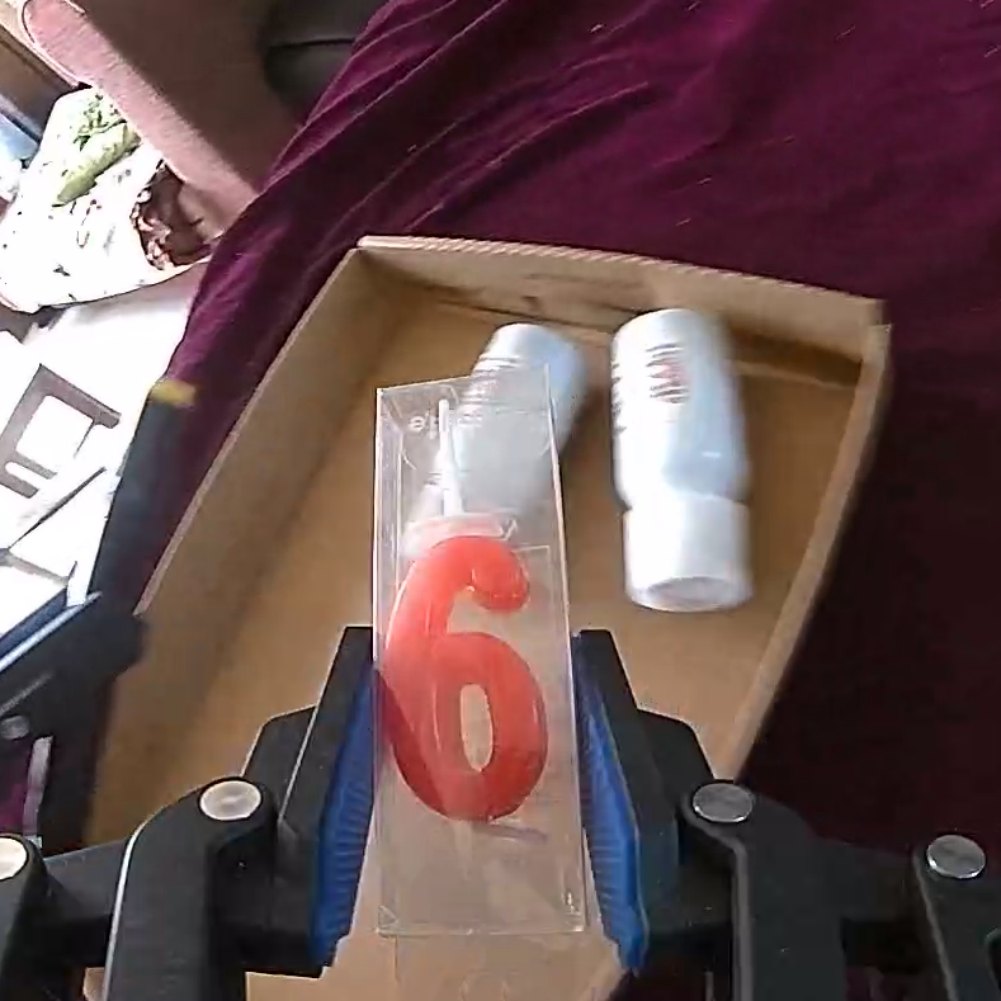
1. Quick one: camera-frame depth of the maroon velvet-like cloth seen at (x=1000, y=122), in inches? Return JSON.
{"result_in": 8}
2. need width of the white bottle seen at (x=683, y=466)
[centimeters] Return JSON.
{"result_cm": 3}
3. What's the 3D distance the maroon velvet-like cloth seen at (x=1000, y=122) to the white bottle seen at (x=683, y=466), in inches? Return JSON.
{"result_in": 7}
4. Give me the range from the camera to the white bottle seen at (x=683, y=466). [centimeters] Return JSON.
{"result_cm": 18}
